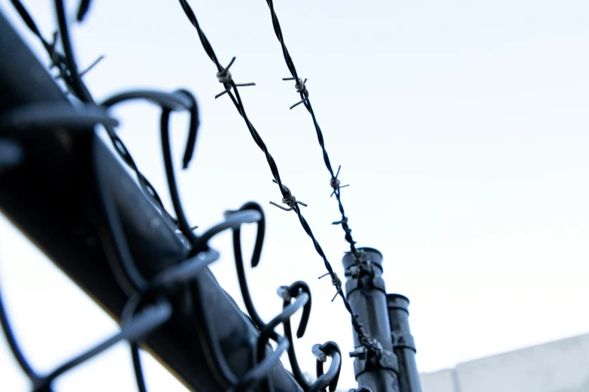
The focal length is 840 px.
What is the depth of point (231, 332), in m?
0.697
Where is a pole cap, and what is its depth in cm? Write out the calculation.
Position in the image: (367, 255)
Endpoints: (341, 260), (381, 256)
Size in pixels = sqrt((381 - 341)^2 + (260 - 256)^2) = 40 px
Physical size: about 6.5 cm
Depth = focal length * physical size / size in pixels = 840 * 6.5 / 40 = 136.5 cm
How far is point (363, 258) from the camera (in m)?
1.355
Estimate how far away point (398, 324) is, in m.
1.353
